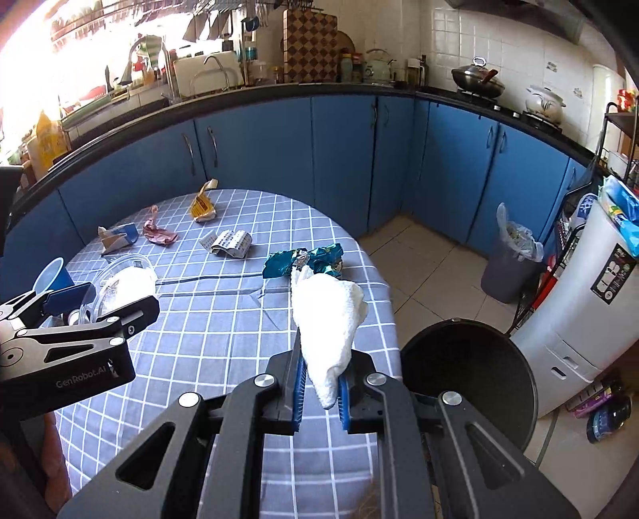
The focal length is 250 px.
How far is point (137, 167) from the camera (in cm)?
41.6
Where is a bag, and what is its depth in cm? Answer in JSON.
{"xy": [518, 236], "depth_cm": 82.1}
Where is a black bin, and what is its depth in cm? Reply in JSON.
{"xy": [467, 357], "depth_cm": 31.8}
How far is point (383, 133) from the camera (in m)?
0.955
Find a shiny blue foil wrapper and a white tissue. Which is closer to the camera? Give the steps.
Shiny blue foil wrapper: pixel (324, 260), depth ~ 25.1 cm
White tissue: pixel (329, 307), depth ~ 9.7 cm
Depths: 9.7 < 25.1
Closer to the camera: white tissue
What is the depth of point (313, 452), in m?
0.138
